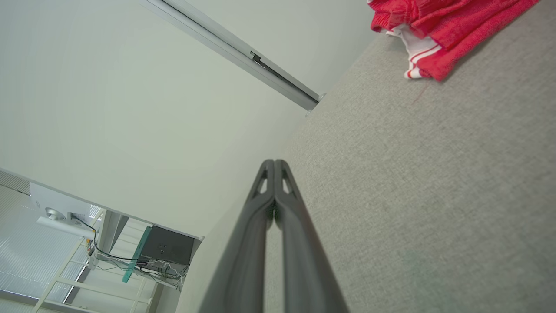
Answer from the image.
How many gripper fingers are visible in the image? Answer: Two gripper fingers are visible.
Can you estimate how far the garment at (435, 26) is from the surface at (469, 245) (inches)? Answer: 7.2
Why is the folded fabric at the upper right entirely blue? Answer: The fabric is not blue; it is red with some white.
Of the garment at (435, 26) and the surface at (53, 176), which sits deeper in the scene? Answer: surface at (53, 176)
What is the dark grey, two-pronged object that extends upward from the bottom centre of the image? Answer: A gripper
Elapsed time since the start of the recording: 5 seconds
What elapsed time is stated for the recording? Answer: 5 seconds
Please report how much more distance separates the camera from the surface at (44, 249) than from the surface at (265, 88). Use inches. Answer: 47.4
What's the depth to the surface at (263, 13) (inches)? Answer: 21.7
